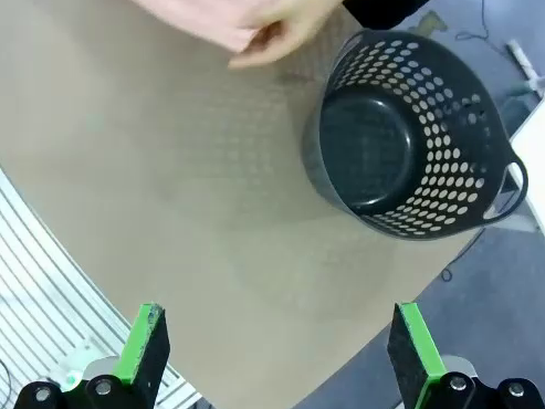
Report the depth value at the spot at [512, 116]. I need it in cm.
Estimated at 117.6cm.

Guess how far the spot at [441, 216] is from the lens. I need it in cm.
55.1cm.

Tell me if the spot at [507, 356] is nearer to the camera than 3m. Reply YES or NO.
YES.

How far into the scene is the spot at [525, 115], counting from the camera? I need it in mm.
That's 1187mm.

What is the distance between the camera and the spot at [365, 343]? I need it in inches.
Depth: 25.0in.

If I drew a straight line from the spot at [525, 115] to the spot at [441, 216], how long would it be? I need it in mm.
About 962mm apart.

